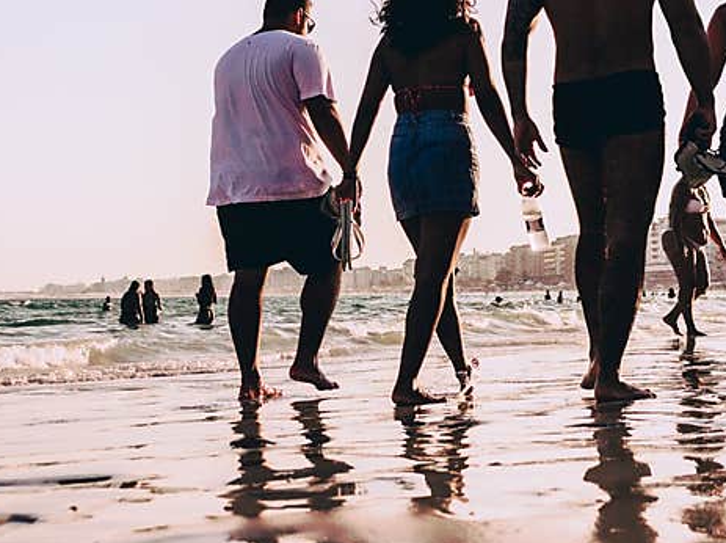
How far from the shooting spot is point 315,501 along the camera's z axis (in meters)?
2.22

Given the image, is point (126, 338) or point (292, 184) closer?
point (292, 184)

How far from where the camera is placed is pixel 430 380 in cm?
676

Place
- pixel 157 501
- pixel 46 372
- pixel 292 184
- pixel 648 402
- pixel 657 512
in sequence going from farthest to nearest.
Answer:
pixel 46 372 → pixel 292 184 → pixel 648 402 → pixel 157 501 → pixel 657 512

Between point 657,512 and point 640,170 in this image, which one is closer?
point 657,512

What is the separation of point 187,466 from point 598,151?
8.06 ft

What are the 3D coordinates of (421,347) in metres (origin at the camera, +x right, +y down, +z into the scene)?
(0.25, 0.33, 4.60)

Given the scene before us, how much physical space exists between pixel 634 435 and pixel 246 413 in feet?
6.35

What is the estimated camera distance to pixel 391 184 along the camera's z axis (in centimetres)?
476

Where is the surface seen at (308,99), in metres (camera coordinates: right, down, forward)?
(-0.27, -0.85, 5.13)

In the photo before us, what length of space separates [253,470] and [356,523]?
88 cm

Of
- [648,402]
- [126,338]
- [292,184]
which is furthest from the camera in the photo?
[126,338]

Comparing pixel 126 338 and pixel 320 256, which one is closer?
pixel 320 256

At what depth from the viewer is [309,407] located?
479 cm

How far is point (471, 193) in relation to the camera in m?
4.72

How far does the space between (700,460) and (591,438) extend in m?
0.59

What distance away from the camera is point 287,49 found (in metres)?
5.14

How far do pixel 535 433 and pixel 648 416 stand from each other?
54 centimetres

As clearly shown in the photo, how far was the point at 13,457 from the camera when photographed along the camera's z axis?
3.34 m

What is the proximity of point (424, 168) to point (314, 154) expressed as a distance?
0.77 metres

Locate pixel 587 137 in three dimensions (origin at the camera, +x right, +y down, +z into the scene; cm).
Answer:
(93, -56, 449)

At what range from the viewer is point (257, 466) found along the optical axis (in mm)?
2837

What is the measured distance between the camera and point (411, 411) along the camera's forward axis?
14.2 feet
